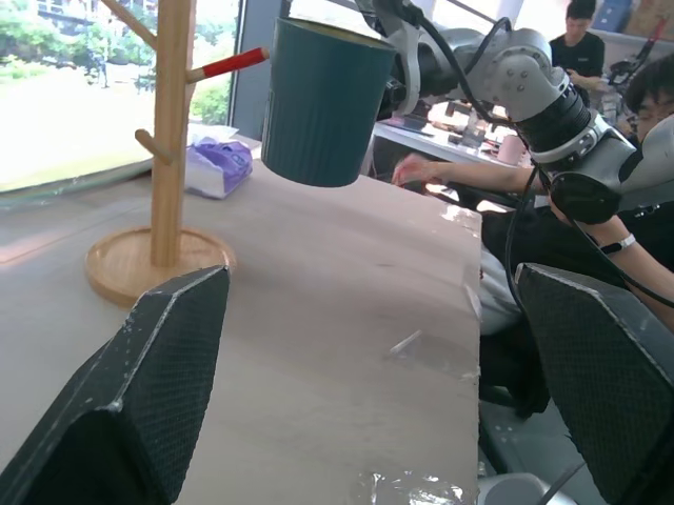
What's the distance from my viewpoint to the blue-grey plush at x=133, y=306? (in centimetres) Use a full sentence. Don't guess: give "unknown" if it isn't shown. unknown
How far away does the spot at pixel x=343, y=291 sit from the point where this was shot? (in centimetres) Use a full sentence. The distance between the lens and the spot at pixel x=343, y=291 is 40.5 cm.
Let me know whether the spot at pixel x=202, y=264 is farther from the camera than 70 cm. No
